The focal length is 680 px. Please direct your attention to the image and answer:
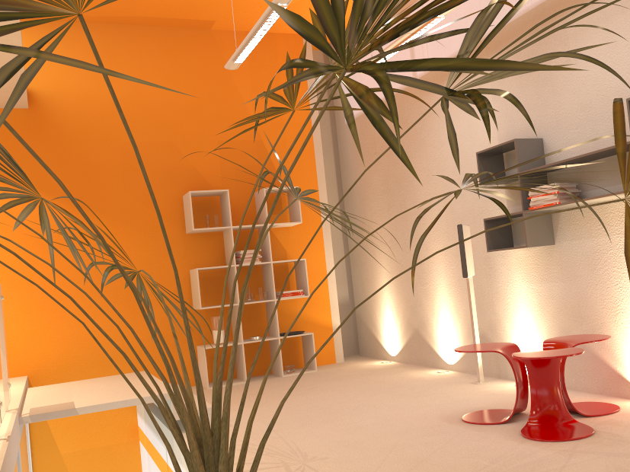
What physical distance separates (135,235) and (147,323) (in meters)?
5.57

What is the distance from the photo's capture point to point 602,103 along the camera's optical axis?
4349 mm

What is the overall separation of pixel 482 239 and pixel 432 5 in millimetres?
4549

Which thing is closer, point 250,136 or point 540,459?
point 540,459

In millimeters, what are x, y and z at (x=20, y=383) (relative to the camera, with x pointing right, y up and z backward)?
(-2559, -1282, -5970)

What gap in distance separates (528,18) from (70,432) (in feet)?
18.3

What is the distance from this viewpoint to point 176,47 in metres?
7.40

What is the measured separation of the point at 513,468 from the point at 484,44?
220cm

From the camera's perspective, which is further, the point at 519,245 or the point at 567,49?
the point at 519,245

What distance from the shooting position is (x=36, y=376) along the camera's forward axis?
6593 millimetres

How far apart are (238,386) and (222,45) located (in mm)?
3723

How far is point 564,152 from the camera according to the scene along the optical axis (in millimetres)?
4710

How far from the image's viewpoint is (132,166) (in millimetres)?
7110

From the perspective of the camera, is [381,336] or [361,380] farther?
[381,336]

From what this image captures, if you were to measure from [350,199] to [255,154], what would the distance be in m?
1.29

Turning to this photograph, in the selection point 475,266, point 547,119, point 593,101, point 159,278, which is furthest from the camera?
point 159,278

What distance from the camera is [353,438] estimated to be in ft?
13.4

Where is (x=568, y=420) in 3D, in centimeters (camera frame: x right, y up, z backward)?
(146, -107, -382)

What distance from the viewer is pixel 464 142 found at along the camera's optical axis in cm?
583

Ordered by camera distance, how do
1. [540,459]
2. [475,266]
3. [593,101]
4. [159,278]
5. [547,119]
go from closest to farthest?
[540,459], [593,101], [547,119], [475,266], [159,278]

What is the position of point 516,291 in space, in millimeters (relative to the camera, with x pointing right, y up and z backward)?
(1600, -446, -5308)

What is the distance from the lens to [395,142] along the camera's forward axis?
1.45 m

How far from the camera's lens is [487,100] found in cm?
218
